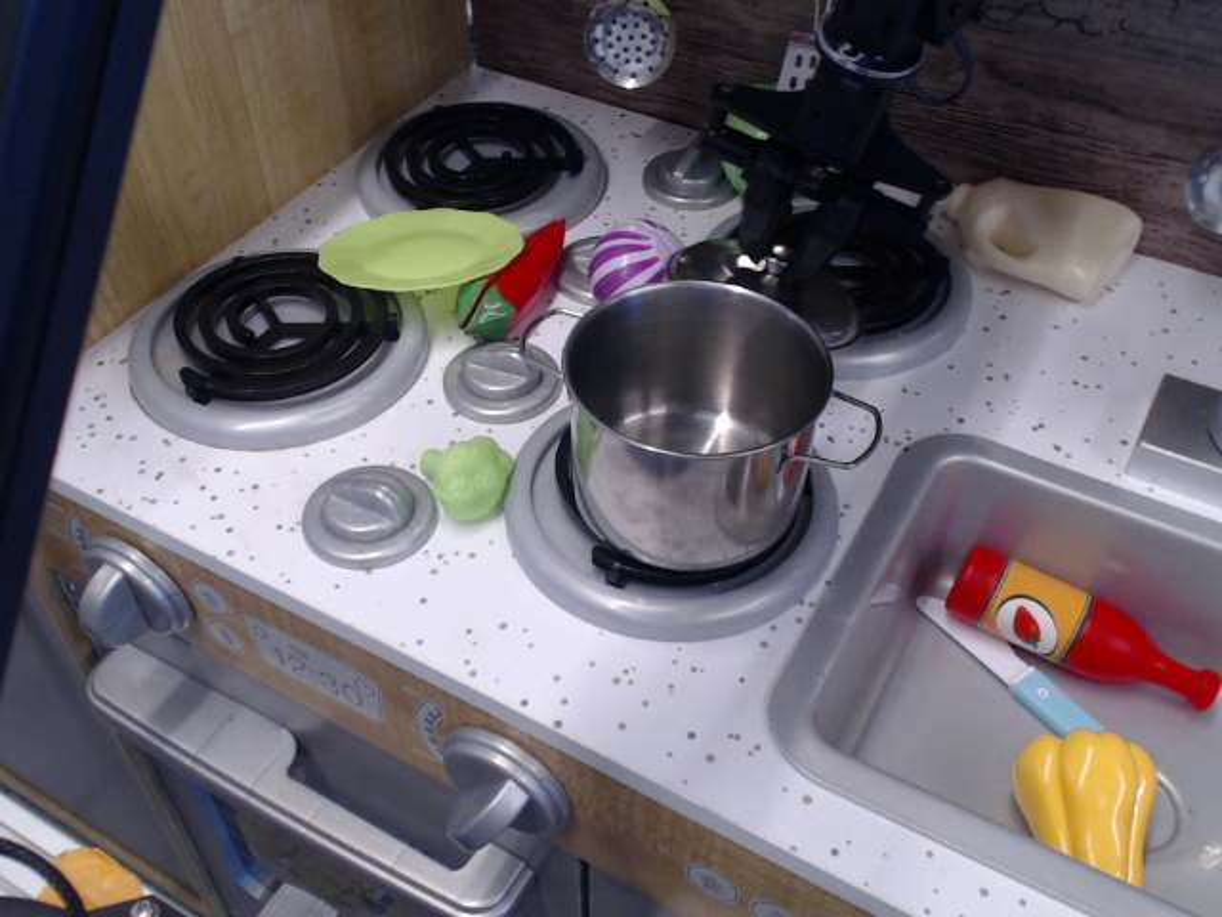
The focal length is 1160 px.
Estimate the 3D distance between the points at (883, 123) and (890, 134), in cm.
0.7
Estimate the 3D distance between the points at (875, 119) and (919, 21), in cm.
4.1
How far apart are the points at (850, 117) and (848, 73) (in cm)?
2.5
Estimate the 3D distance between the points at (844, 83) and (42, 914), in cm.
36.7
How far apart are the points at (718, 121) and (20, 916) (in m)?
0.37
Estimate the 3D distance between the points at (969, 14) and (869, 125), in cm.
5.1
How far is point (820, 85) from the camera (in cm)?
43.9
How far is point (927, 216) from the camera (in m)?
0.47
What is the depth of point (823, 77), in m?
0.44
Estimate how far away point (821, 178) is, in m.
0.48
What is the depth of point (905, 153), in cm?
46.5
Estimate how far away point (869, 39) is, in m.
0.42
